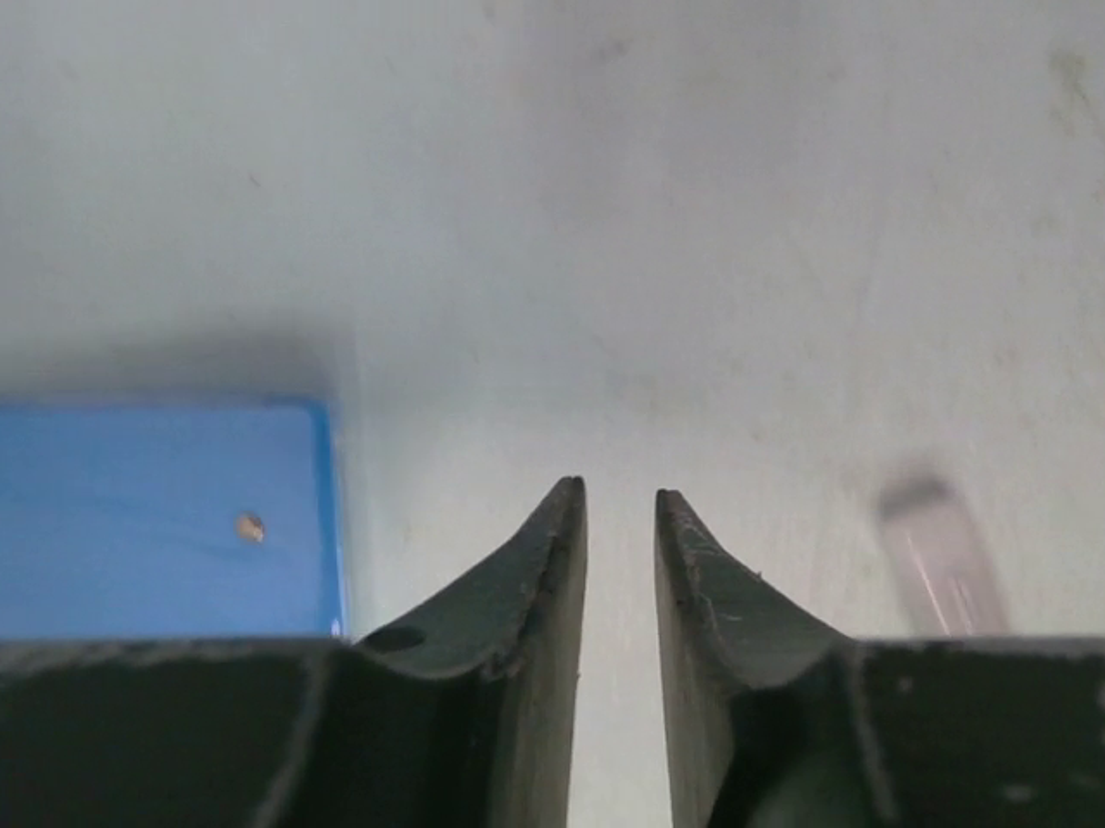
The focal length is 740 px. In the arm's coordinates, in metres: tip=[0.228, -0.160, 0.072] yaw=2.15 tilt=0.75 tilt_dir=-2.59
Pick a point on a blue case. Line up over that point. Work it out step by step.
Blue case: at (78, 513)
Spot straight below the gripper: (613, 448)
Gap right in the picture ≈ -0.154 m
Gap up in the picture ≈ -0.016 m
Picture right, in the arm's axes = (cos(yaw), sin(yaw)) = (cos(2.15), sin(2.15)) = (-0.547, 0.837)
Picture up, in the arm's axes = (-sin(yaw), cos(yaw)) = (-0.837, -0.547)
Move = gap right × picture right + gap up × picture up = -0.154 × (-0.547, 0.837) + (-0.016) × (-0.837, -0.547) = (0.098, -0.120) m
Goal = tip + move = (0.228, -0.160) + (0.098, -0.120) = (0.326, -0.280) m
Length of the move = √(0.098² + (-0.120)²) = 0.155 m
Lined up before the move (within 0.02 m)? 0.155 ≥ 0.02, so no
